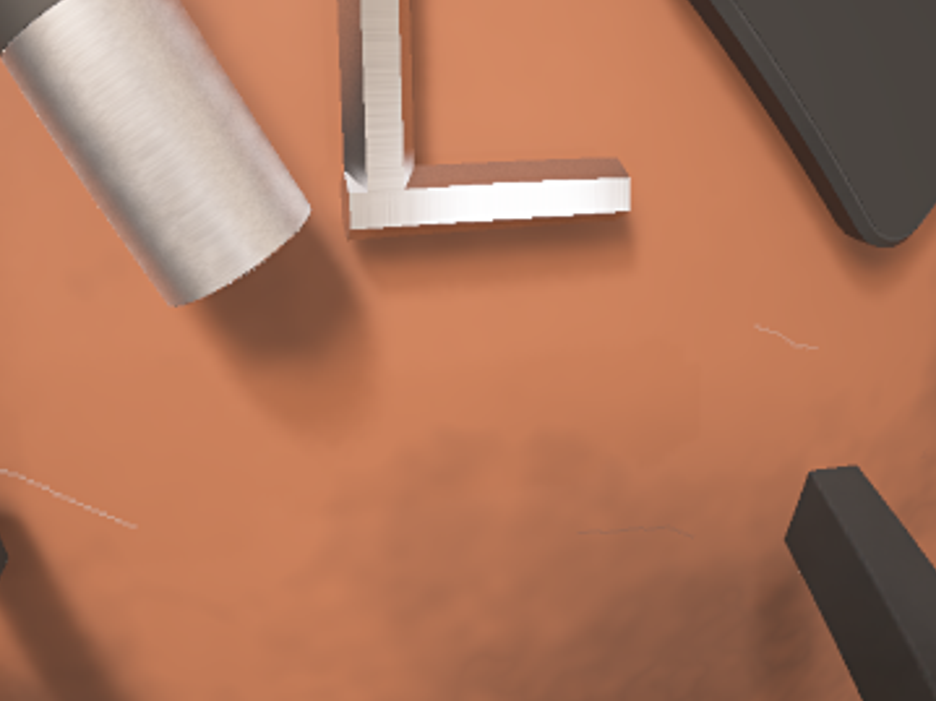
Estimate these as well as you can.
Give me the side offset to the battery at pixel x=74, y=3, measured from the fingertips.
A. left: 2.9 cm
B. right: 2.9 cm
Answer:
A
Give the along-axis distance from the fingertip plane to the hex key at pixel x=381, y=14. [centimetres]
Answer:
1.8 cm
